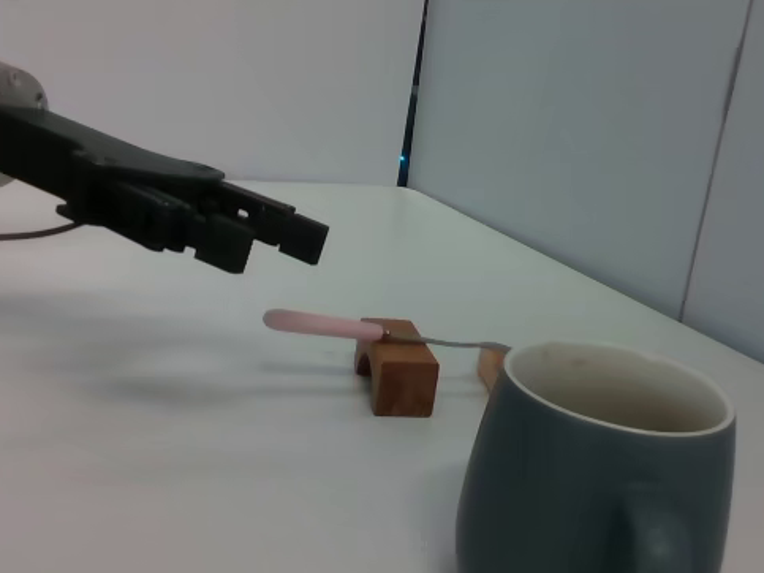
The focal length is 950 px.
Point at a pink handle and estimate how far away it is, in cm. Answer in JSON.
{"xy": [298, 322], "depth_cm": 47.0}
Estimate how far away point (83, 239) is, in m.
0.658
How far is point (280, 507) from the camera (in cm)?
37.7
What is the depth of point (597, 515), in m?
0.291
